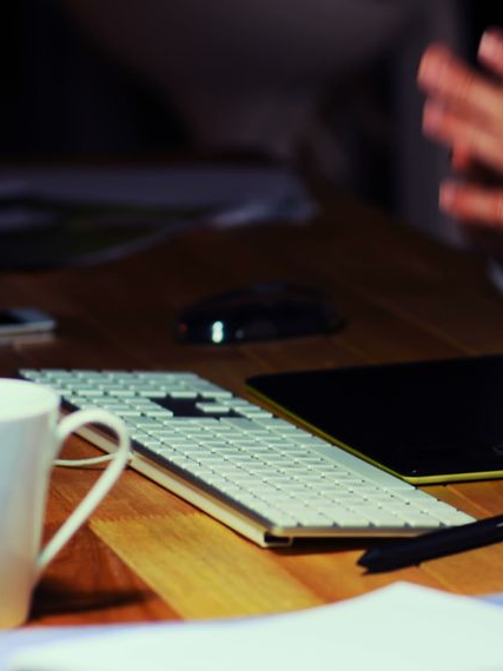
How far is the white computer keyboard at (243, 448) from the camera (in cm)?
169.7
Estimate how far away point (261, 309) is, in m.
2.140
